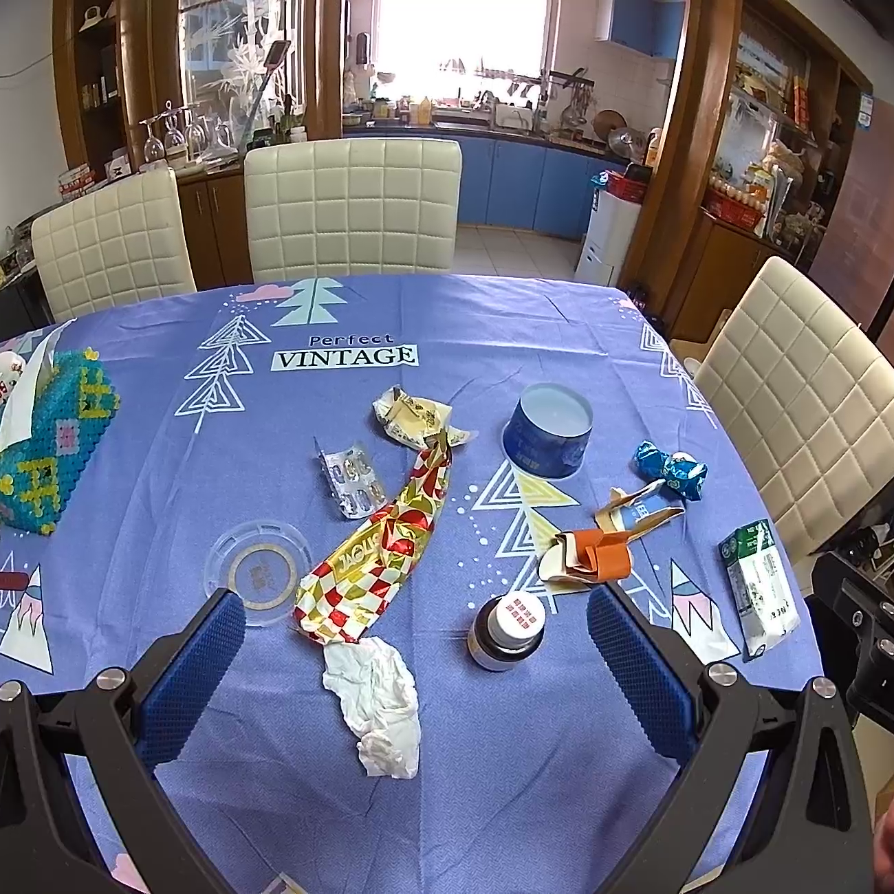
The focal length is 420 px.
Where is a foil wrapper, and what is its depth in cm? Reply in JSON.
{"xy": [349, 591], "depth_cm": 28.9}
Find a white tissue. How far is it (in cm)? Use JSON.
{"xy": [372, 681], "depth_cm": 25.0}
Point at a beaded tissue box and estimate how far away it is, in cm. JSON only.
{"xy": [70, 405], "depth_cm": 32.7}
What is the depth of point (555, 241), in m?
2.774
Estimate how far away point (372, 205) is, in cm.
65.5
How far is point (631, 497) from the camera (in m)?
0.332
